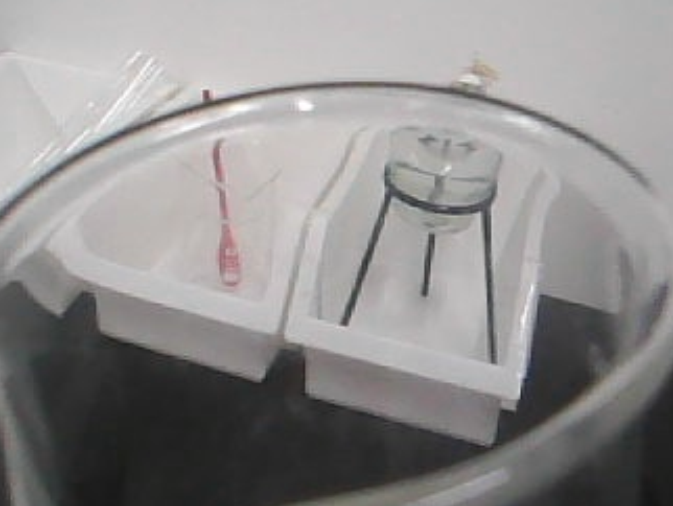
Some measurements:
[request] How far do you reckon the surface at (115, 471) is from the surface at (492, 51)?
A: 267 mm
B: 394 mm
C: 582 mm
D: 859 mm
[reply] B: 394 mm
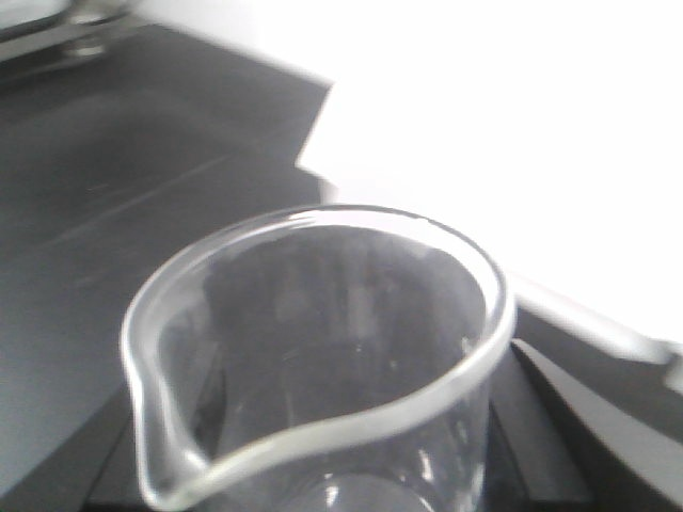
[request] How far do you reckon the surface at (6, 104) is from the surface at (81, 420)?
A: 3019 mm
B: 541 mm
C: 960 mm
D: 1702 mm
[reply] B: 541 mm
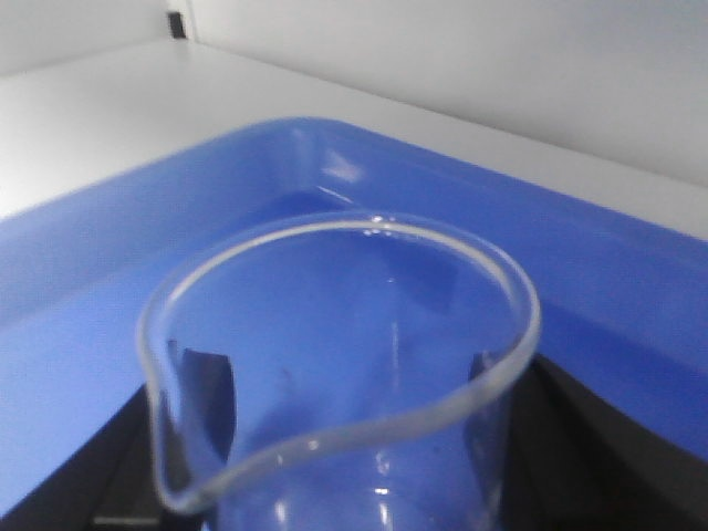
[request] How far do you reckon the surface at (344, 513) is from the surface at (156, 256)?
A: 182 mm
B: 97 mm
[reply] A: 182 mm
